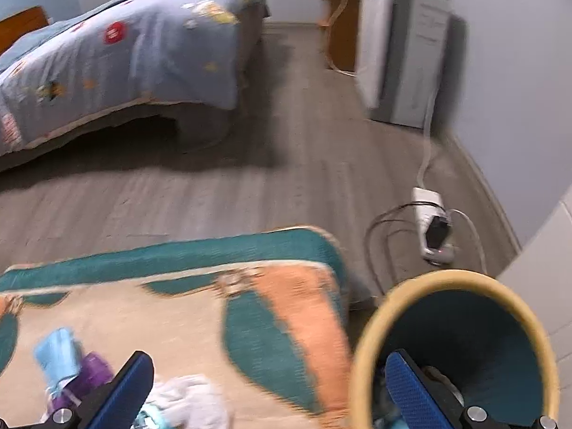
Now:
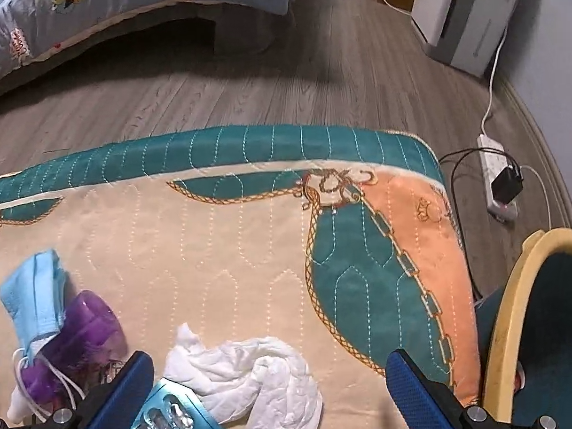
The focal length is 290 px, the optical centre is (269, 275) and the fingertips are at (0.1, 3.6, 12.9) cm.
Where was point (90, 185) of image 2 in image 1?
[89, 284]
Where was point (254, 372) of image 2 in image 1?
[188, 394]
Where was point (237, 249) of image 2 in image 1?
[179, 325]
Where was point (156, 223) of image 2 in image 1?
[131, 310]
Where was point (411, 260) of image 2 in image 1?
[286, 322]
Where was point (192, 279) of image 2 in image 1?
[154, 344]
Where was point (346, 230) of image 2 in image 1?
[243, 308]
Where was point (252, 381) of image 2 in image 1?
[187, 399]
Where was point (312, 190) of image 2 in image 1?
[222, 285]
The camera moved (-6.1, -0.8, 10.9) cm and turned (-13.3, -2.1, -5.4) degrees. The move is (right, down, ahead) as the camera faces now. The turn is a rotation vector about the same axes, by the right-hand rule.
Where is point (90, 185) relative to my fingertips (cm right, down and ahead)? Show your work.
In image 1: (89, 284)
Lens distortion: too large to triangulate
Depth by eye ≈ 19.0 cm
Right of the camera ≈ -14.2 cm
Down from the camera ≈ -7.1 cm
From the fingertips = (right, down, depth) − fingertips = (-14.2, -7.1, 19.0) − (0.1, 3.6, 12.9) = (-14.3, -10.7, 6.1) cm
Between the fingers? no
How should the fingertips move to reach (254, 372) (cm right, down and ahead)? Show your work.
In image 1: (188, 394)
Lens distortion: too large to triangulate
Depth by eye ≈ 13.8 cm
Right of the camera ≈ -0.7 cm
Down from the camera ≈ 4.8 cm
From the fingertips = (right, down, depth) − fingertips = (-0.7, 4.8, 13.8) − (0.1, 3.6, 12.9) = (-0.8, 1.2, 0.9) cm
Between the fingers? maybe
